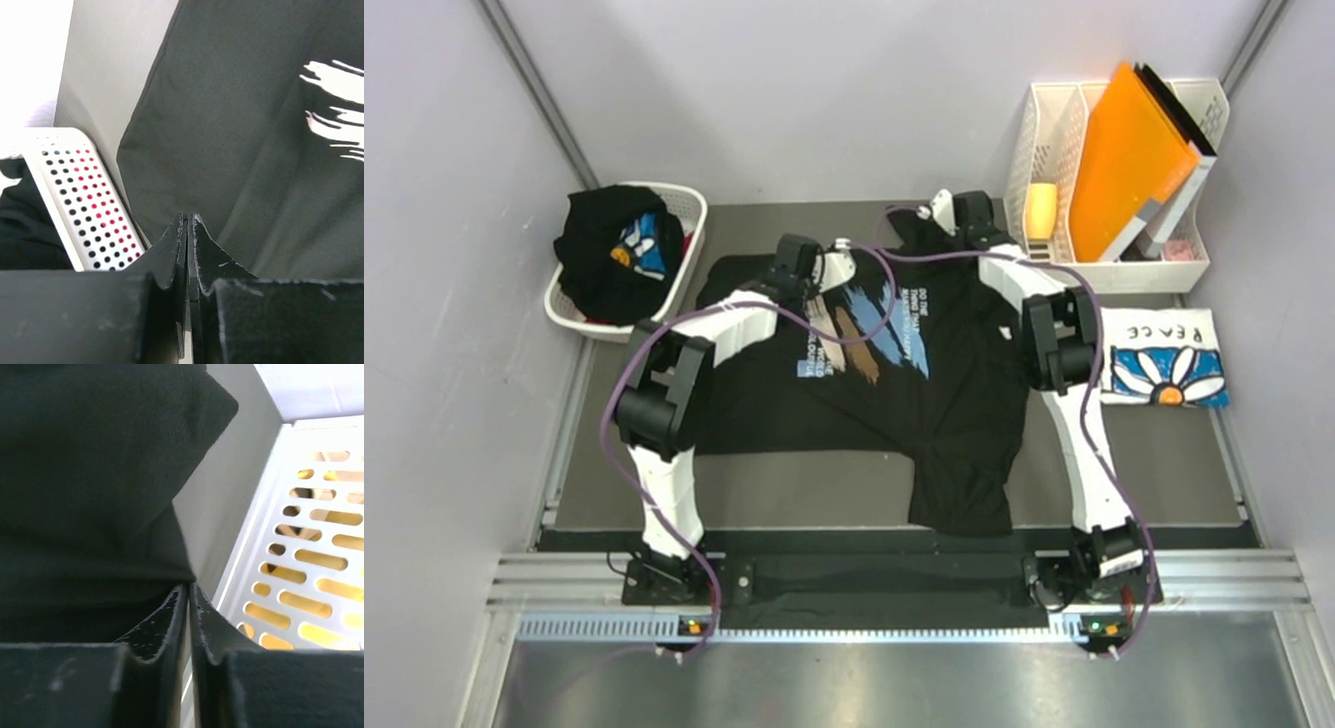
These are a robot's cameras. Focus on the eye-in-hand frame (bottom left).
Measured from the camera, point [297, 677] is 3.1 centimetres away.
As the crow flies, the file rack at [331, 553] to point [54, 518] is 13.2 centimetres.
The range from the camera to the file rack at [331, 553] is 15.0 centimetres.
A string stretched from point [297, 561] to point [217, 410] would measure 8.9 centimetres.
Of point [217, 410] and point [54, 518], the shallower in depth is point [54, 518].
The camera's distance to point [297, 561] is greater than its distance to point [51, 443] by 5.0 centimetres.
